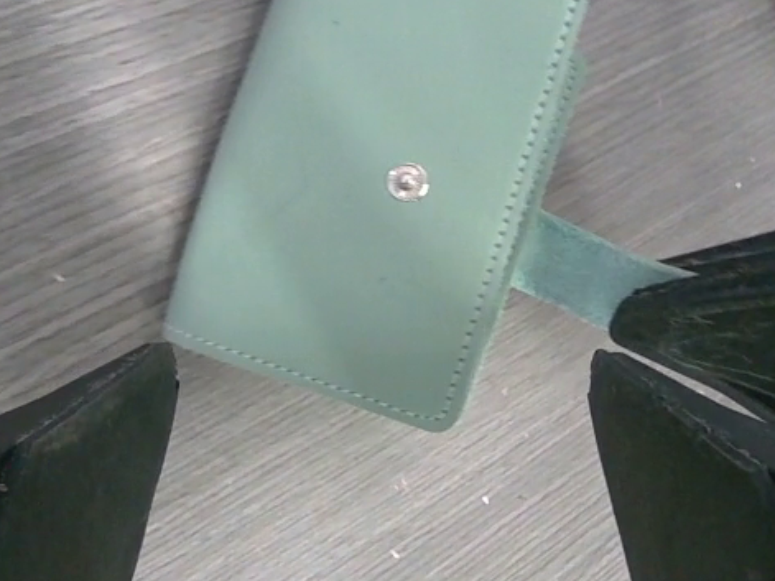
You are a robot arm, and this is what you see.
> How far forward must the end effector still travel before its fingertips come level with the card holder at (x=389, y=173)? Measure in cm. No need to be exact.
4
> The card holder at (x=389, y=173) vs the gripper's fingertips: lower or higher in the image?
Higher
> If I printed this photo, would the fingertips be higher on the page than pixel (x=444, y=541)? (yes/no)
Yes
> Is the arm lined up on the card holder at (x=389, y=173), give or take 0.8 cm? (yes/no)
No
